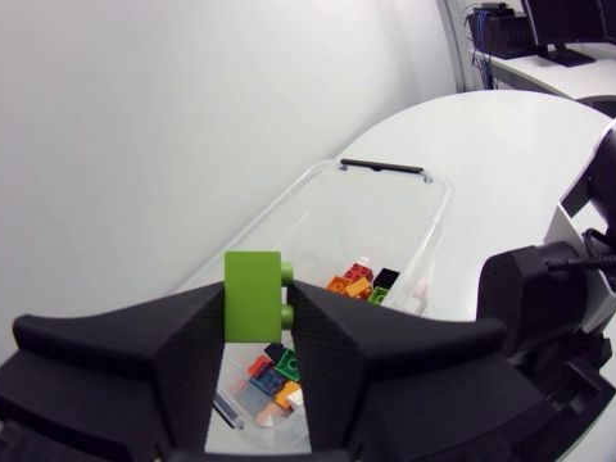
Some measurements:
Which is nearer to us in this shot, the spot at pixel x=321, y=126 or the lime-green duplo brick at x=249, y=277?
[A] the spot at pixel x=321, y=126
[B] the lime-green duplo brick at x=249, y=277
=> [B]
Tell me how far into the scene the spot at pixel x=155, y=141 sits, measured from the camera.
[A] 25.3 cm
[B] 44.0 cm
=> [B]
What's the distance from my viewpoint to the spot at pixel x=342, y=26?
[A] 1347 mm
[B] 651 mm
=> [B]
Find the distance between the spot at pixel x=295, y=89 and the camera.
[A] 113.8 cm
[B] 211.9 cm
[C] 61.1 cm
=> [C]
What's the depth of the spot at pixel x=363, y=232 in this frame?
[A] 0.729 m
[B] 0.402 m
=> [B]
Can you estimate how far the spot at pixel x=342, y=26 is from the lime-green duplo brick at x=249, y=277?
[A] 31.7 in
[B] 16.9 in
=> [A]
